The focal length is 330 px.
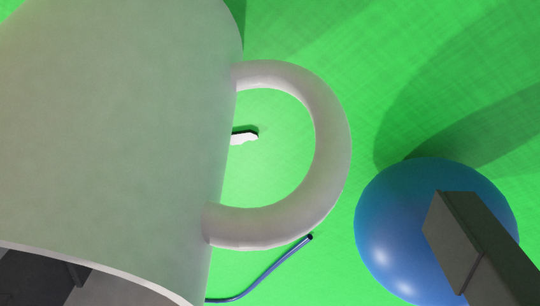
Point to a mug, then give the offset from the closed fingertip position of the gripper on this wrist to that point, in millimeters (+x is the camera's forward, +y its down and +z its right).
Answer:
(144, 145), offset (-39, -19, -26)

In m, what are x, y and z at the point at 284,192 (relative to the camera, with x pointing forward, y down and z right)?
(0.216, 0.026, 0.009)

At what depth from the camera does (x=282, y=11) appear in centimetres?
12.1

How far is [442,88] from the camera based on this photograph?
0.477 ft

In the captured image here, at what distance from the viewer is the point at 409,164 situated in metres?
0.160

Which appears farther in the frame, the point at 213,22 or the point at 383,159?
the point at 383,159

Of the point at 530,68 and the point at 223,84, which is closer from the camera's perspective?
the point at 223,84

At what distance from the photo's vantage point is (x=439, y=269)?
5.29 inches

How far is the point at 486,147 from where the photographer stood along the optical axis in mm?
174

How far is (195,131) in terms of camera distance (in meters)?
0.081

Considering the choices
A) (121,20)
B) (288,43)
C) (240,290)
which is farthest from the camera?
(240,290)

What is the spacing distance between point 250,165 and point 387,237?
0.086m

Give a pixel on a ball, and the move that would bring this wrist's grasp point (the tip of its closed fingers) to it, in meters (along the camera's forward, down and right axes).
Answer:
[402, 221], offset (0.037, 0.012, 0.057)

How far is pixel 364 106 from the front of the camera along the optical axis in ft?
0.511

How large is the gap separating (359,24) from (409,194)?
0.248 feet

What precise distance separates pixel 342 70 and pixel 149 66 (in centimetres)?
8.8

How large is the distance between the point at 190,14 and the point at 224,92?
2.5 centimetres

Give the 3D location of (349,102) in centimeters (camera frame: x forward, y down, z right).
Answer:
(15.4, -2.4, 3.8)

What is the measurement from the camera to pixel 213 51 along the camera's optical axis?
0.101 m
